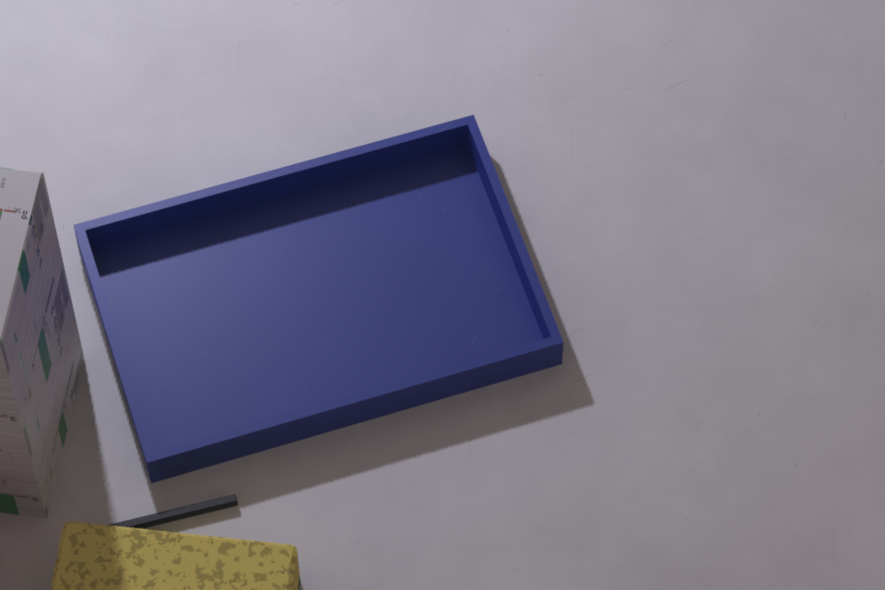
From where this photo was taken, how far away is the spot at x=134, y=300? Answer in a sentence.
Relative to the camera, the spot at x=134, y=300 sits at a depth of 1.46m.
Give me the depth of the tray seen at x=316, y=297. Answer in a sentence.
The z-distance from the camera to the tray seen at x=316, y=297 is 1.46m.
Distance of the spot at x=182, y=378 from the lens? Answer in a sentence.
From where the picture was taken, the spot at x=182, y=378 is about 1.44m away.
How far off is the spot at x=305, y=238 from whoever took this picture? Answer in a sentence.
The distance from the camera to the spot at x=305, y=238 is 1.47m.
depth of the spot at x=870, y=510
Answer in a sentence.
Along the camera's viewing axis, the spot at x=870, y=510 is 1.40m out.
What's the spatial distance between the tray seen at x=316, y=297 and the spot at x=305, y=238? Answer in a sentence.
The spot at x=305, y=238 lies at a distance from the tray seen at x=316, y=297 of about 0.03m.
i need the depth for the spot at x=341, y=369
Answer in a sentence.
Looking through the camera, the spot at x=341, y=369 is about 1.44m away.
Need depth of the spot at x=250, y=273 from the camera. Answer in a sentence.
From the lens, the spot at x=250, y=273 is about 1.46m away.
